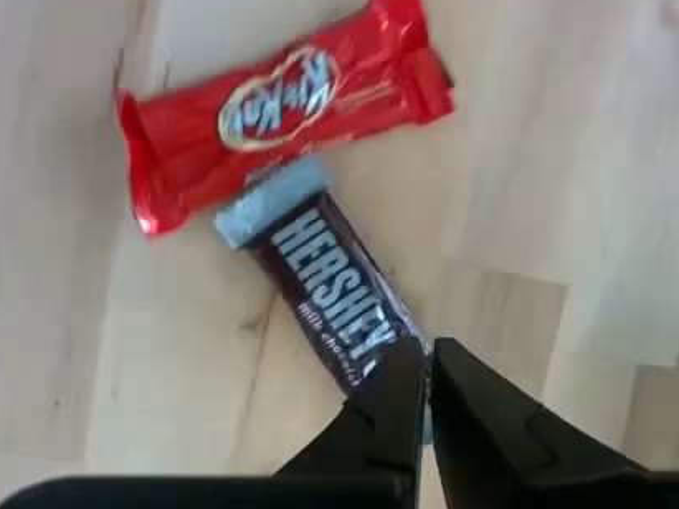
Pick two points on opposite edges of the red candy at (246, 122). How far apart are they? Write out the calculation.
True size ≈ 8.3 cm
Edges: (131, 168), (430, 49)
Apparent size = √((430 - 131)² + (168 - 49)²) = 322 px
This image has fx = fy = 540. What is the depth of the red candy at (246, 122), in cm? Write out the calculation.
Distance from the camera = focal length × true size / apparent size = 540 × 8.3 / 322 = 13.9 cm
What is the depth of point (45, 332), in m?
0.15
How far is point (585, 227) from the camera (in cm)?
16.6
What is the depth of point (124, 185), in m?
0.15
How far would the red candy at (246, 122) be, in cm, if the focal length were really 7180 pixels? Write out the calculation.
Distance from the camera = focal length × true size / apparent size = 7180 × 8.3 / 322 = 185.1 cm
